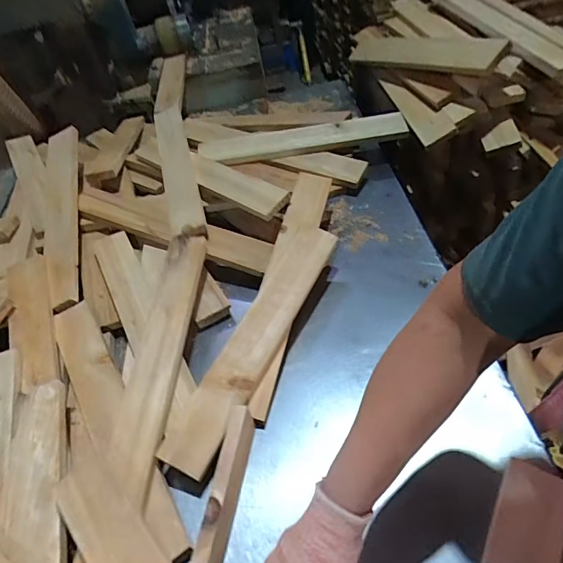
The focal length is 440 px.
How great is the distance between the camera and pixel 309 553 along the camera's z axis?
0.360 m

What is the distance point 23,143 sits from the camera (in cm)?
132.7

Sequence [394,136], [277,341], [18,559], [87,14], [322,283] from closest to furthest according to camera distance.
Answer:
1. [18,559]
2. [277,341]
3. [322,283]
4. [394,136]
5. [87,14]

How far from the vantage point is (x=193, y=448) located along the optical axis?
59.7 centimetres

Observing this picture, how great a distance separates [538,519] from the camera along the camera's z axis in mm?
494

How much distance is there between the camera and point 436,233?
1.337m

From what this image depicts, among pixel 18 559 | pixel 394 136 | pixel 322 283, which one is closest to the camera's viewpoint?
pixel 18 559

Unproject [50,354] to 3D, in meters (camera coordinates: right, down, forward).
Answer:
(-0.392, 0.125, 0.740)

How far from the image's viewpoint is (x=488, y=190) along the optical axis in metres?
0.996

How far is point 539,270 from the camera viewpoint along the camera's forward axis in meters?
0.297

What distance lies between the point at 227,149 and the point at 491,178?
0.621 meters

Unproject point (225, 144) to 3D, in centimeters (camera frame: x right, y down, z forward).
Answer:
(-14.1, -34.6, 110.0)

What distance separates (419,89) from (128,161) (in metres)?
0.760

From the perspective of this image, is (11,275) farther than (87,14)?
No

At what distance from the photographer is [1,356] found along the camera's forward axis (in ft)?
2.356

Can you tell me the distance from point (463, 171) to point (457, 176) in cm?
1.8

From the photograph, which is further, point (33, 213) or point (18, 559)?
point (33, 213)

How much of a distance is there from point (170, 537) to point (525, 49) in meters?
1.073

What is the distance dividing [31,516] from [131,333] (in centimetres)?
30.0

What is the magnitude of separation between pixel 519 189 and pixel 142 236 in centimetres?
88.3

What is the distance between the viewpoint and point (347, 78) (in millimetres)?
2482

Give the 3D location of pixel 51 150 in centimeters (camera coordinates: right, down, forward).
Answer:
(-59.7, -33.9, 113.0)

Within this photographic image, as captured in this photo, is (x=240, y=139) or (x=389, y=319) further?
(x=240, y=139)
